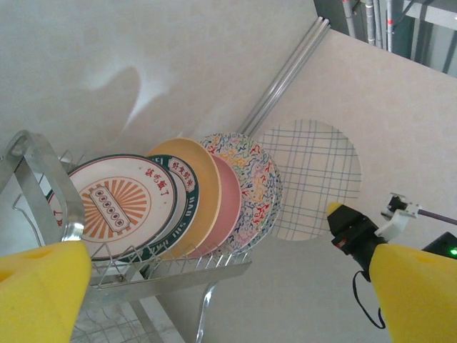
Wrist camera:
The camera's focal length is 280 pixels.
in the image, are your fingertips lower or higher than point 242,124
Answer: lower
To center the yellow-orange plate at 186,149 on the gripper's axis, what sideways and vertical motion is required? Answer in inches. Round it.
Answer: 3 left, 5 down
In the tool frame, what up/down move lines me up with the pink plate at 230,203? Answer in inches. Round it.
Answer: 8 down
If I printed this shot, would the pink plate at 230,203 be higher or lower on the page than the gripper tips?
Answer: higher
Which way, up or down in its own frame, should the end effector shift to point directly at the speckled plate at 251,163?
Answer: down
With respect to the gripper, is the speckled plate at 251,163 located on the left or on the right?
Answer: right
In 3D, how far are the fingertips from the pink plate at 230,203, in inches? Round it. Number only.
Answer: 15
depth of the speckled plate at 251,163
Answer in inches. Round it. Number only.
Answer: 21
